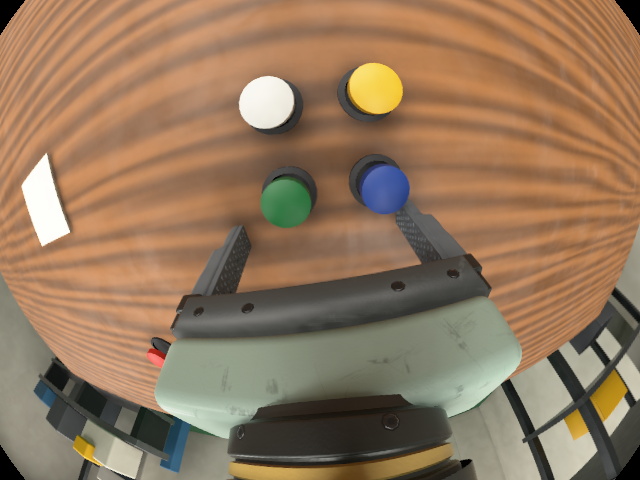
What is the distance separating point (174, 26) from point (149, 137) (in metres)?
0.089

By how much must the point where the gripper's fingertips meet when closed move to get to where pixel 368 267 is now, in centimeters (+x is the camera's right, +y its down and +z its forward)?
(3.9, 3.5, 2.0)

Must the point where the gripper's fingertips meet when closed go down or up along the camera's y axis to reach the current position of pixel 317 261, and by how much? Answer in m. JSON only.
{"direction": "down", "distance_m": 0.029}

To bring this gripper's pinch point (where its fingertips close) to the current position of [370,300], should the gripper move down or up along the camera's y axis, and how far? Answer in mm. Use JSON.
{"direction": "down", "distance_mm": 31}

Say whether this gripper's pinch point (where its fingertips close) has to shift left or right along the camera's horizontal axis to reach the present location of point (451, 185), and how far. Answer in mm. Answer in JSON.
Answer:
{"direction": "right", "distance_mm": 100}

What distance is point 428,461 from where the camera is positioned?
0.084ft

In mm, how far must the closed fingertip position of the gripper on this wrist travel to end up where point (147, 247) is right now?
161

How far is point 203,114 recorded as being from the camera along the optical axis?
125mm

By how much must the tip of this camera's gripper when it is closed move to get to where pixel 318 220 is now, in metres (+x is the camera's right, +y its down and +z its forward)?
(-0.001, -0.002, 0.000)

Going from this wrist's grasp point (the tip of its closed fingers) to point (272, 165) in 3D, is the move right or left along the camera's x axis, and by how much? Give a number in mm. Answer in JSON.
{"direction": "left", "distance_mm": 32}

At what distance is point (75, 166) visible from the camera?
12.6cm

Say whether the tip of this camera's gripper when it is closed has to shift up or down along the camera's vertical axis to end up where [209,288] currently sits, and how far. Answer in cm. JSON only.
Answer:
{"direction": "down", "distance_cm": 3.7}

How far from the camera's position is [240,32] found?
0.327 feet

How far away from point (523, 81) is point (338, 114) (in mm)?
175

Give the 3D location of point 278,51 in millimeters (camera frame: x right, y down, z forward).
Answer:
(-26, -119, 109)

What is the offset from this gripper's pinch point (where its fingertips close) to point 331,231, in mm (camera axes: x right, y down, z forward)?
(8, 6, 4)

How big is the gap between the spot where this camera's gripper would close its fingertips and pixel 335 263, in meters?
0.037

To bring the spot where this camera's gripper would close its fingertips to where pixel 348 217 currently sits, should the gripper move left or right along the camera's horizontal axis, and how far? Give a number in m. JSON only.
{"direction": "right", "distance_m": 0.020}

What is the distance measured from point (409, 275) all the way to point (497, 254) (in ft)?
0.610

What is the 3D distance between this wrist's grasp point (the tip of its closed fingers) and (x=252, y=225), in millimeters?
50
